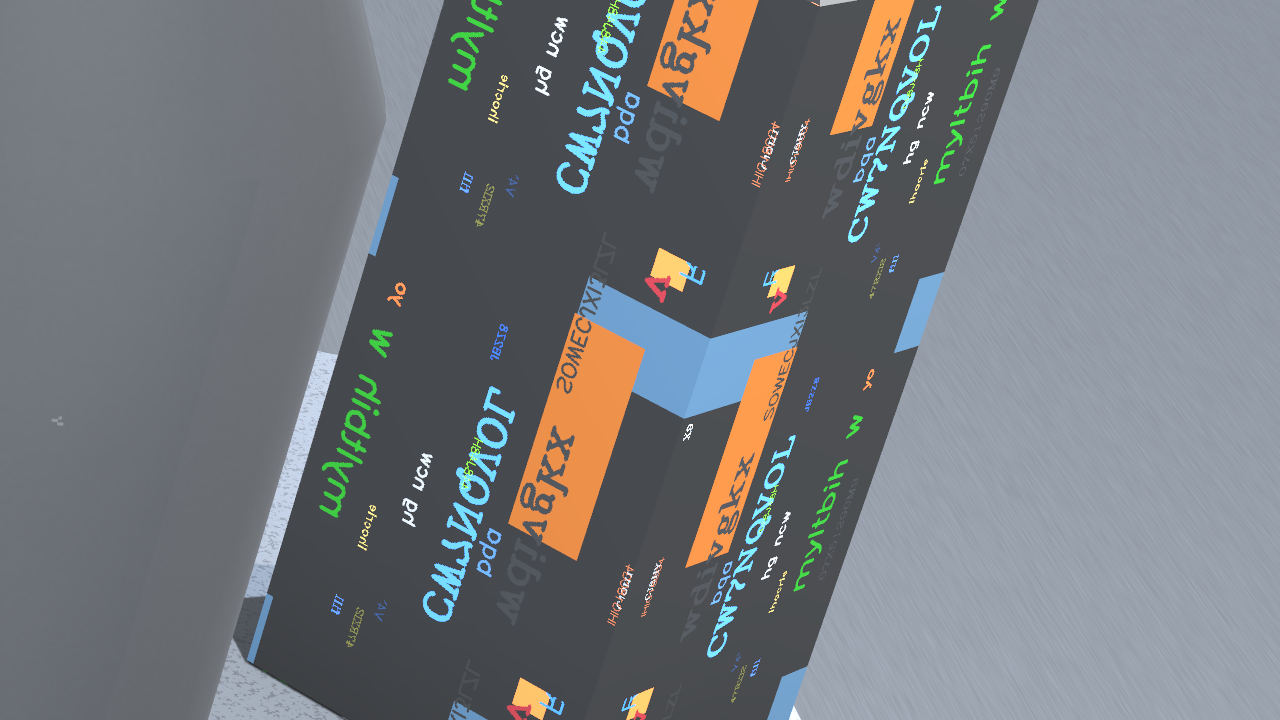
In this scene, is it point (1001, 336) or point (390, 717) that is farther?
point (1001, 336)

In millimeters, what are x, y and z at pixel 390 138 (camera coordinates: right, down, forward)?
(-212, -189, 3830)

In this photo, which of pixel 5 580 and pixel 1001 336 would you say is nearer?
pixel 5 580

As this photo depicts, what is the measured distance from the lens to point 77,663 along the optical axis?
44.7 cm

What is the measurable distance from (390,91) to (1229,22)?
4.815 feet

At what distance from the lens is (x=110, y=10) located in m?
0.423

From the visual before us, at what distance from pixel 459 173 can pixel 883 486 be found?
2.588m

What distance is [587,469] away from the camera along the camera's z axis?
2.740 ft

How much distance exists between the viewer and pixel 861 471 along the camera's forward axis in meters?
0.904

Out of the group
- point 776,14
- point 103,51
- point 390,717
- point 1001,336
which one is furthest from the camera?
point 1001,336

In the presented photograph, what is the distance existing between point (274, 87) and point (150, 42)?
16 mm

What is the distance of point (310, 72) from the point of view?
441 mm

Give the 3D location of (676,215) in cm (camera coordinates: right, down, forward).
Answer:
(0.7, -2.6, 81.7)

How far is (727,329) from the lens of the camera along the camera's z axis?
821 millimetres

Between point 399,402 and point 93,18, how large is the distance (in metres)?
0.435

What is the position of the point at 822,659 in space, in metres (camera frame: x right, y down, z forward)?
(0.125, 0.205, 3.075)

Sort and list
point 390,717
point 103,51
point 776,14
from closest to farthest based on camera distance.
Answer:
point 103,51 → point 776,14 → point 390,717

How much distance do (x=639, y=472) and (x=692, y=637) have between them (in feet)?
0.173

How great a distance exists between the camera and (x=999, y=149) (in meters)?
4.354

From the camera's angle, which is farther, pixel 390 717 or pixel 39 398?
pixel 390 717

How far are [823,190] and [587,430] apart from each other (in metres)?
0.062

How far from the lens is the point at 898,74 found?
2.741ft

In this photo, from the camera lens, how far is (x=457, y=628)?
85.6cm
